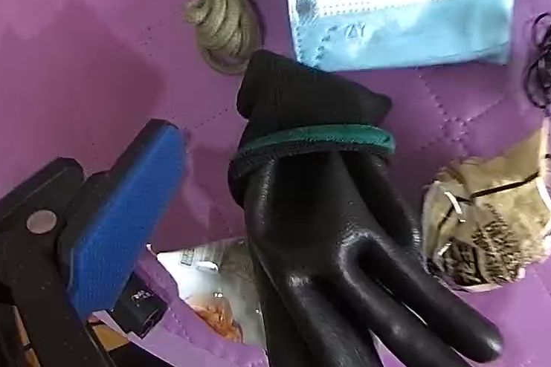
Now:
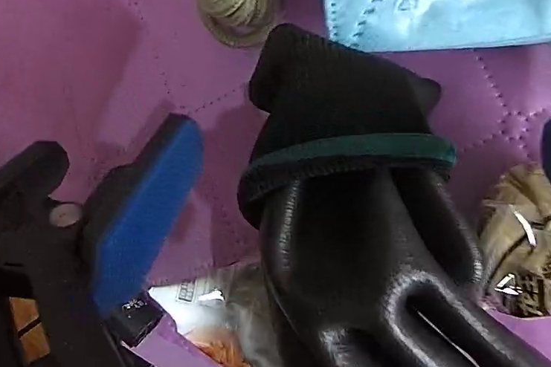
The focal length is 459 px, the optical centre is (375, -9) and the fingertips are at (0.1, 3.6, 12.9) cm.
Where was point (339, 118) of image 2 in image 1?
[302, 116]
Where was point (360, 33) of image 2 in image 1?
[320, 56]
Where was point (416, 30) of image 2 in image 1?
[363, 52]
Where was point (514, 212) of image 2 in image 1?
[442, 189]
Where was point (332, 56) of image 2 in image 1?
[298, 73]
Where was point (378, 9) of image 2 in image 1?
[333, 37]
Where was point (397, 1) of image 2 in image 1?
[347, 30]
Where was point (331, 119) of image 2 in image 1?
[295, 117]
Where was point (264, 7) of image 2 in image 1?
[248, 39]
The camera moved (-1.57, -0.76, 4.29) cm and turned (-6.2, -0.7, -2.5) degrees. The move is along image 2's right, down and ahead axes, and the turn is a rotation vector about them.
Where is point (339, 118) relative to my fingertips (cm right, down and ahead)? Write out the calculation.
In image 1: (302, 116)
Lens distortion: small
Corrected for the turn = (302, 116) rotated by (6.2, 0.7, 2.5) degrees = (305, 61)
Shift in y = 61 - 118 = -57 px
Pixels from centre = 61 - (-9) = 70 px
Depth = (focal length * move down - pixels from centre * move ahead) / shift = (459 * (-0.76) - 70 * 4.29) / (-57) = (-348.84 - 300.3) / (-57) = -649.14 / (-57) = 11.4 cm
Right of the camera = (x - centre x) * depth / focal length = (339 - 375) * 11.4 / 459 = -0.9 cm
Down from the camera = (y - centre y) * depth / focal length = (118 - (-9)) * 11.4 / 459 = 3.2 cm
Offset = (right, down, depth) - fingertips = (-0.9, 3.2, 11.4) - (0.1, 3.6, 12.9) = (-1.0, -0.4, -1.5) cm
Between the fingers? yes
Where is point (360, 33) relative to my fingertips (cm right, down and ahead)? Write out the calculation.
In image 1: (320, 56)
Lens distortion: small
Corrected for the turn = (320, 56) rotated by (6.2, 0.7, 2.5) degrees = (324, 4)
Shift in x = 324 - 360 = -36 px
Pixels from centre = 324 - 375 = -51 px
Depth = (focal length * move right - pixels from centre * move ahead) / shift = (459 * (-1.57) - (-51) * 4.29) / (-36) = (-720.63 - (-218.79)) / (-36) = -501.84 / (-36) = 13.9 cm
Right of the camera = (x - centre x) * depth / focal length = (360 - 375) * 13.9 / 459 = -0.5 cm
Down from the camera = (y - centre y) * depth / focal length = (33 - (-9)) * 13.9 / 459 = 1.3 cm
Offset = (right, down, depth) - fingertips = (-0.5, 1.3, 13.9) - (0.1, 3.6, 12.9) = (-0.6, -2.3, 1.0) cm
Between the fingers? no
